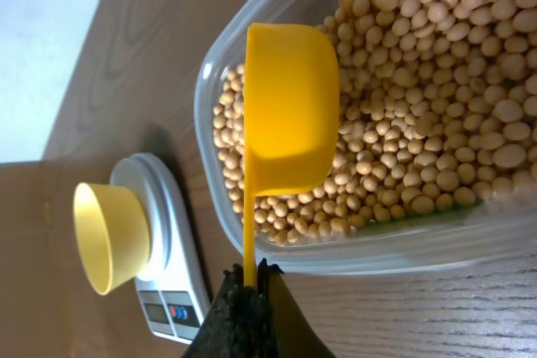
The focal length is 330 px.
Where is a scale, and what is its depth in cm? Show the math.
Pixel: (168, 282)
Edges: (135, 154), (184, 342)
Span in pixels = √((184 − 135)² + (342 − 154)²) = 194 px
Physical span ≈ 21.5 cm
Depth = focal length × physical span / span in pixels = 330 × 21.5 / 194 = 36.6 cm
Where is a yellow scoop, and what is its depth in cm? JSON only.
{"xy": [291, 91], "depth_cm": 10.2}
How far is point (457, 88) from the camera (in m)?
0.119
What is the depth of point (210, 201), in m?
0.313
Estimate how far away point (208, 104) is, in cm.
17.5
